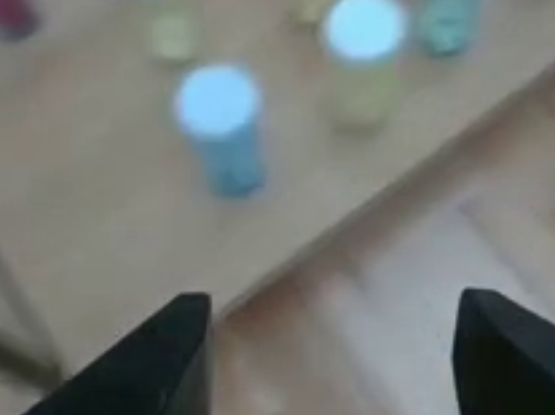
camera range to the shelf at [111, 204]	346 mm.
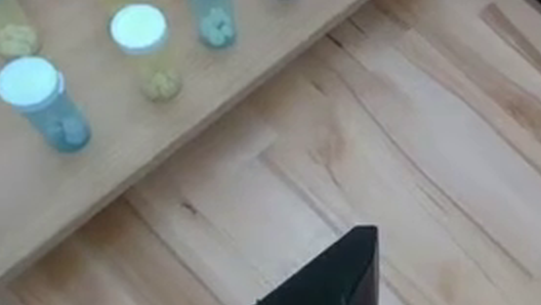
camera range to the surface at [55, 153]	384 mm.
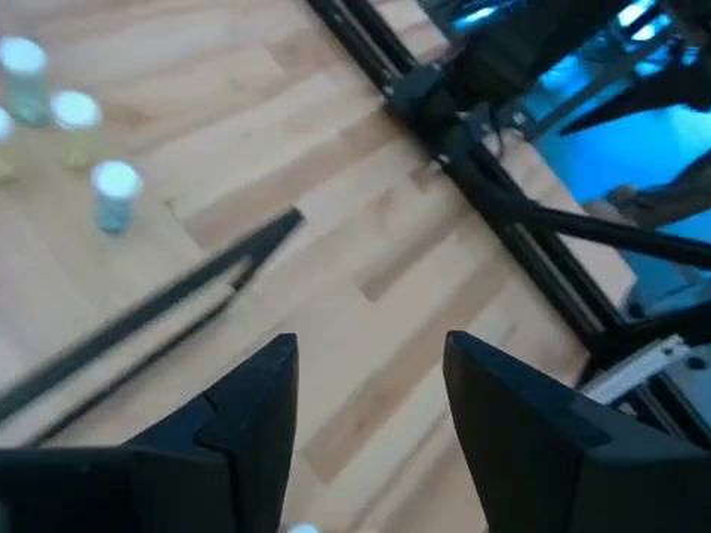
camera range to the dark frame bar at [129, 322]	200 mm.
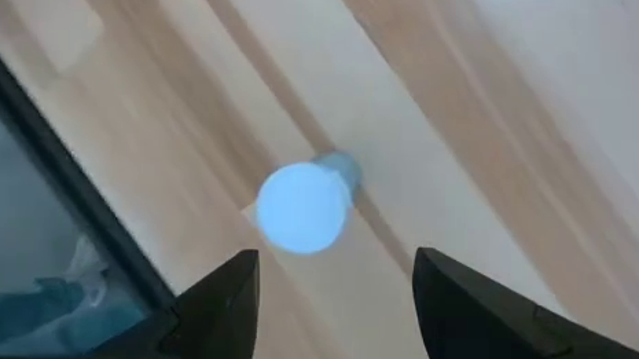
camera range to the surface at [329, 160]	171 mm.
